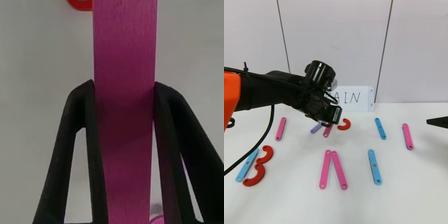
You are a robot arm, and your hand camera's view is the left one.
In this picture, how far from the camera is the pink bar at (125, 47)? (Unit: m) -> 0.116 m
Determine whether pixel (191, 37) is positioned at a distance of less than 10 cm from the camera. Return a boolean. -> false
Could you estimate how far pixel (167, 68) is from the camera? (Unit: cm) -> 22.2 cm
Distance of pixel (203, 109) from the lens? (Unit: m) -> 0.225 m
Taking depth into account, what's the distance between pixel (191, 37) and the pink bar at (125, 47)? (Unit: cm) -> 11.8 cm
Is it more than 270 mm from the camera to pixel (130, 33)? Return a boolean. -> false
